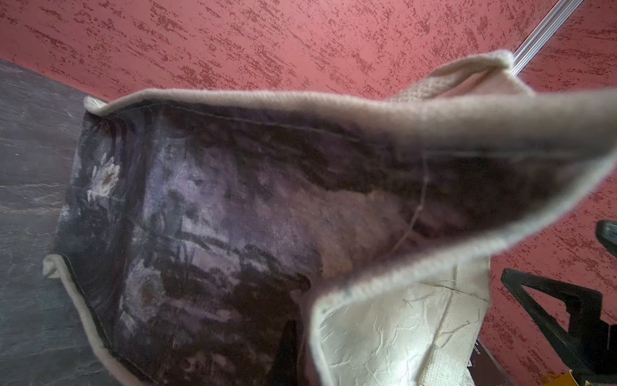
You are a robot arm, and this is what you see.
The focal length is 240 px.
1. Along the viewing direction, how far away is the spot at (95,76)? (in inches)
17.1
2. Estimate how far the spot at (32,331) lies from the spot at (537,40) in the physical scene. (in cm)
115.5
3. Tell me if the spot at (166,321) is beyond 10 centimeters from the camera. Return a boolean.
true
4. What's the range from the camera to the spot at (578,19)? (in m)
0.681
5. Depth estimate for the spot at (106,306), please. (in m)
0.160
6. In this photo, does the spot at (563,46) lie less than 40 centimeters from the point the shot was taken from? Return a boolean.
false
